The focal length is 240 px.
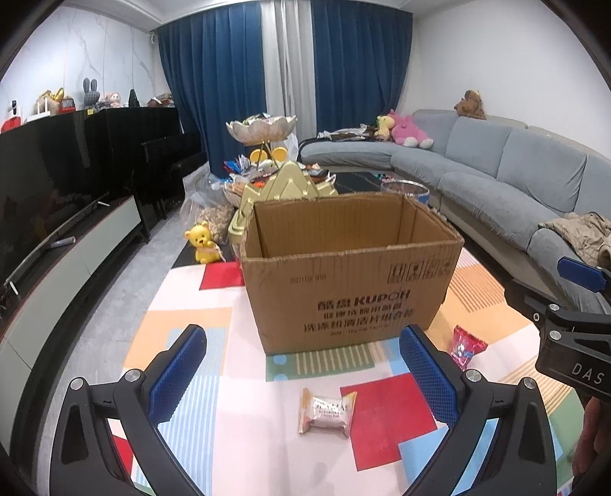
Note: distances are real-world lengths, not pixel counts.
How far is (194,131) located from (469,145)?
277.3 centimetres

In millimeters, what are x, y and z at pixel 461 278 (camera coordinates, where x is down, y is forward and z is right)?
(37, 383, 309)

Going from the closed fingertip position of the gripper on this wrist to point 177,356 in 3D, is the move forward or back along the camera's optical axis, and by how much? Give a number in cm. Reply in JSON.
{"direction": "back", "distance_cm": 5.2}

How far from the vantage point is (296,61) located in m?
1.891

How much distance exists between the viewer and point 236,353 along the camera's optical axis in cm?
28.9

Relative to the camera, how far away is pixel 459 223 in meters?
1.081

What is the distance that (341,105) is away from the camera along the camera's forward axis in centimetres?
222.7

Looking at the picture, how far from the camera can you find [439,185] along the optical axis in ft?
3.828

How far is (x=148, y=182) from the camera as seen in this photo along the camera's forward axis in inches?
59.36

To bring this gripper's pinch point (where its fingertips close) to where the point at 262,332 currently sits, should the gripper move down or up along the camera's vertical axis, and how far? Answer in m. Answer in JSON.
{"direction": "down", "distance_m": 0.048}

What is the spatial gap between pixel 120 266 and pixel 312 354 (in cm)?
160.2

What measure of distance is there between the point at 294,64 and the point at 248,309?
270.2cm

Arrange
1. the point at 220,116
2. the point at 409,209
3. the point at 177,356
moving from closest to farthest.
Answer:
1. the point at 177,356
2. the point at 409,209
3. the point at 220,116

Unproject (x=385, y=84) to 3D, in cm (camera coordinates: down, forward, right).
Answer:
(-204.7, 205.8, 97.2)

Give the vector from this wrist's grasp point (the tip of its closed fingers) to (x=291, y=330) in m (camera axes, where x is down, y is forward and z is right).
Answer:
(0.044, 0.123, -0.013)

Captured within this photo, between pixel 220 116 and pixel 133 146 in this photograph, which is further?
pixel 220 116

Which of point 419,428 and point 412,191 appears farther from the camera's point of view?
point 412,191

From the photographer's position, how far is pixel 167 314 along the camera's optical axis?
0.350 metres

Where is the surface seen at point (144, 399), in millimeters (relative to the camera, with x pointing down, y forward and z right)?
(46, 53, -52)

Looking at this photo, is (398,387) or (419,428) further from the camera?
(398,387)

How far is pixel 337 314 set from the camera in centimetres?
24.6

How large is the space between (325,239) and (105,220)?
54.15 inches

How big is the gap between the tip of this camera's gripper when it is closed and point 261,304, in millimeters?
105

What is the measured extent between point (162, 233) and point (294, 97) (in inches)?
76.89

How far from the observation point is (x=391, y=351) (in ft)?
0.900

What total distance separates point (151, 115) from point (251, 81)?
3.626 ft

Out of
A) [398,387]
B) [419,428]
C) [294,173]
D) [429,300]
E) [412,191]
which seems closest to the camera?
[419,428]
